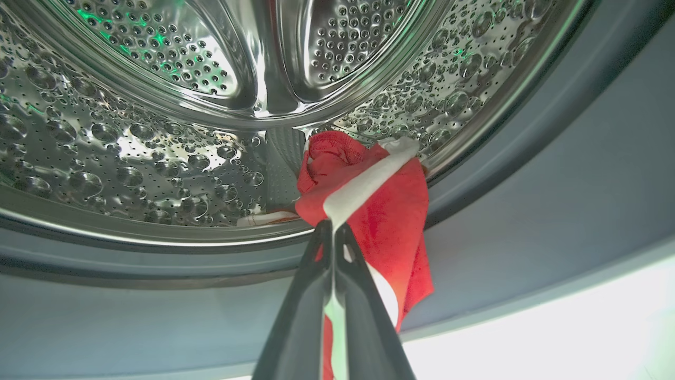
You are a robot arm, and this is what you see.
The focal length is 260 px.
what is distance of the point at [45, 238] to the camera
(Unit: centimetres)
14.7 cm.
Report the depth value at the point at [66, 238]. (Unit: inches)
6.0 in.
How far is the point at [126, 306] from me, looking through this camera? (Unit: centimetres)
14.7 cm.
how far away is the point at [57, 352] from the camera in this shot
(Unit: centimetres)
11.7 cm.
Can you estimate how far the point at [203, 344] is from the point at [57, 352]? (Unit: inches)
2.7 in.
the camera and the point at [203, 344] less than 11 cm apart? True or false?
False.
